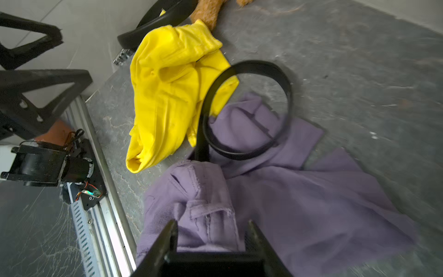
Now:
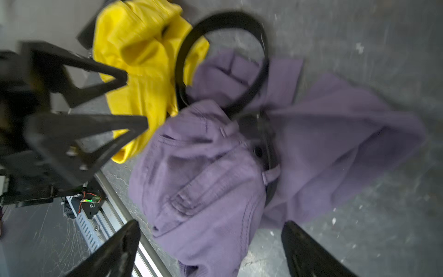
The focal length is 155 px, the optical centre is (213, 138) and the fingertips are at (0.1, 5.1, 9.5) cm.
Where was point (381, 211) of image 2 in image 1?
out of view
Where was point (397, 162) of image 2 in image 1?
[387, 253]
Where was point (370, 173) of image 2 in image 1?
[361, 254]
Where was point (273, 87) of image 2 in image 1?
[290, 144]
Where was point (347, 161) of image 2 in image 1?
[344, 239]
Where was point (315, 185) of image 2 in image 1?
[310, 252]
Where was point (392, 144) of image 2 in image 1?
[387, 235]
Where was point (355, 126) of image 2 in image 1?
[359, 210]
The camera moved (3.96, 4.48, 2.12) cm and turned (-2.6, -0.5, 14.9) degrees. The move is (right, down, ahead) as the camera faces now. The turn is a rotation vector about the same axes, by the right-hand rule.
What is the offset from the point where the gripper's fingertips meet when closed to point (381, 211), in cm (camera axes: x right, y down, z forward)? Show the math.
Same point in image 1: out of view, so can't triangulate
Estimated depth ≈ 20.5 cm
Right of the camera ≈ 22.2 cm
Down from the camera ≈ 9.0 cm
From the fingertips = (right, down, depth) - fingertips = (22.2, 9.0, 20.5) - (0.1, 5.1, 9.5) = (22.1, 3.9, 11.0) cm
Between the fingers? no
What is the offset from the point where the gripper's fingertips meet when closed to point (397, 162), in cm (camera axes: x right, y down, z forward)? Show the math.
Same point in image 1: (387, 253)
Lens distortion: small, but non-square pixels can throw off triangulation
Estimated depth ≈ 18.3 cm
Right of the camera ≈ 21.7 cm
Down from the camera ≈ 2.6 cm
From the fingertips = (right, down, depth) - fingertips = (21.7, 2.6, 18.3) - (0.1, 5.1, 9.5) = (21.6, -2.5, 8.8) cm
Between the fingers? no
